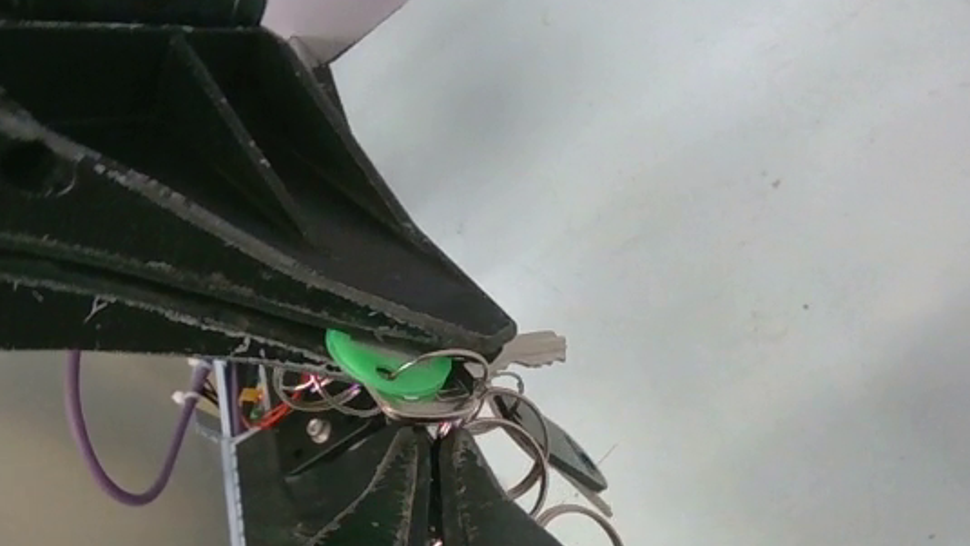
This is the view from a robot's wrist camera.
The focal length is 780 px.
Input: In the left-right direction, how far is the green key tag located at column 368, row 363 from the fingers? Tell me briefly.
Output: 1.2 cm to the left.
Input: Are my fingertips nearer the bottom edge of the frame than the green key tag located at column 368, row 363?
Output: Yes.
